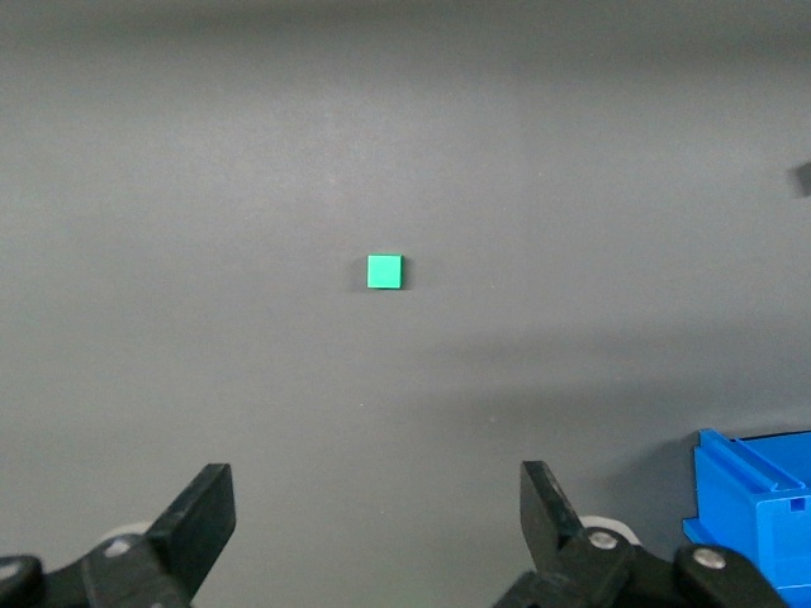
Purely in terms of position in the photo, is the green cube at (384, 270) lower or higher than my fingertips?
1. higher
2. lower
1
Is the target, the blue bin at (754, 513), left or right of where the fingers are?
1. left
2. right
2
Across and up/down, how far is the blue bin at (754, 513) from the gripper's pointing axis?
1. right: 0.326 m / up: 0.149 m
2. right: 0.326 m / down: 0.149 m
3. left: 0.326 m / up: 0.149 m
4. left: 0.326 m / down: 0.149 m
2
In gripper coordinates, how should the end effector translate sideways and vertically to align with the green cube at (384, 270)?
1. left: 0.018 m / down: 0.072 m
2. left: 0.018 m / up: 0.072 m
2
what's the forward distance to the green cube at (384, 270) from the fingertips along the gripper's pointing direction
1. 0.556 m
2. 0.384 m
2
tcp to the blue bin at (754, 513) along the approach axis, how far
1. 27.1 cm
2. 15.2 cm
1
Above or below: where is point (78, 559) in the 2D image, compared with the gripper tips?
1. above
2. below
2
